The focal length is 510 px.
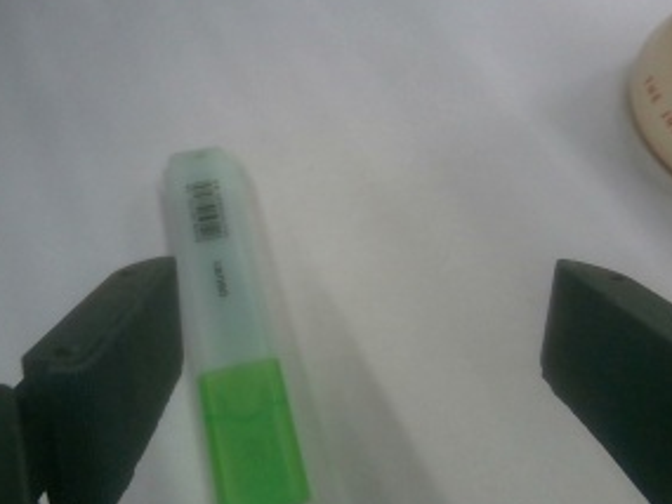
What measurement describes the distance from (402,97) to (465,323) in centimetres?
9.9

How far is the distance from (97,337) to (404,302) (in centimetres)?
11.8

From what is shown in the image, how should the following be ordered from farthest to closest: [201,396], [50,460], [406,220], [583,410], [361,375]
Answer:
[406,220] > [361,375] > [201,396] > [583,410] > [50,460]

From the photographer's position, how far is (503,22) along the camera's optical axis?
241mm

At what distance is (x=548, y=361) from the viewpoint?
0.099 meters

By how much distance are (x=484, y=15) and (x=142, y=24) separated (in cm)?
15.6

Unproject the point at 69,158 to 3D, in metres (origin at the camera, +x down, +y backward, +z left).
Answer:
(-0.035, -0.188, 0.100)

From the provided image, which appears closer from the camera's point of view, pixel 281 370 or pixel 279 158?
pixel 281 370

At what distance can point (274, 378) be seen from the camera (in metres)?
0.142

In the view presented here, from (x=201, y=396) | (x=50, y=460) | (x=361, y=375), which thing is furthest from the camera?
(x=361, y=375)

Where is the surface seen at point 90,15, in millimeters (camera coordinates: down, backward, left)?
(-106, -223, 109)

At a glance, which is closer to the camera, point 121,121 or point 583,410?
point 583,410

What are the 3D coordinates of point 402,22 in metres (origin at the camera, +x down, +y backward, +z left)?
(-0.105, -0.235, -0.030)

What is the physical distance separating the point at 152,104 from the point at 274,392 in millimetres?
129

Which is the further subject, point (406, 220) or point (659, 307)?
point (406, 220)

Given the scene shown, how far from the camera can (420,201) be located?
0.192 m

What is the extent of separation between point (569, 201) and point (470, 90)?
0.062 metres

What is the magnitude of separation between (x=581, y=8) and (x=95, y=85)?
22.6cm

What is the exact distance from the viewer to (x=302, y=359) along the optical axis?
0.161 meters

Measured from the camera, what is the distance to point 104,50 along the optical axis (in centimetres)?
21.4

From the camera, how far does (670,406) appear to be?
0.072 m

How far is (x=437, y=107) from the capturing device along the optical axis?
0.701 feet

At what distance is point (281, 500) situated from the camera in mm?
128
